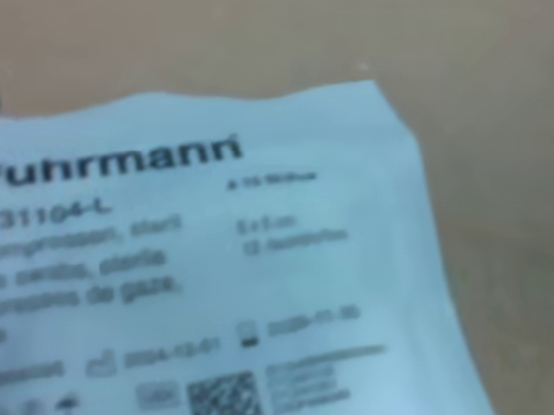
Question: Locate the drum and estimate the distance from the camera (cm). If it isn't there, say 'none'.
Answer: none

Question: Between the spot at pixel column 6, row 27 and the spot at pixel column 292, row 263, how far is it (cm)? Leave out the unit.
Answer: 8.1

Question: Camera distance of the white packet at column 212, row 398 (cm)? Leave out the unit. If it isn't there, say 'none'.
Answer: 13.3

